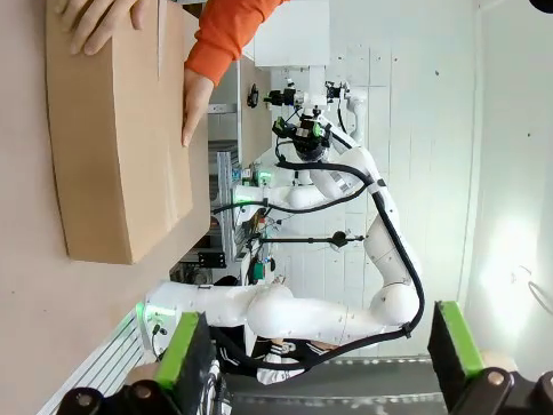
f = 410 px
- Let me know the depth of point (509,165). [meters] No need to be exact. Number only.
= 2.6
- Which is closer: point (248,148), the box at pixel (119,136)?
= box at pixel (119,136)
- What's the spatial distance between the box at pixel (119,136) and point (200,212) in meters? No need to be exact. Number only.
= 0.7
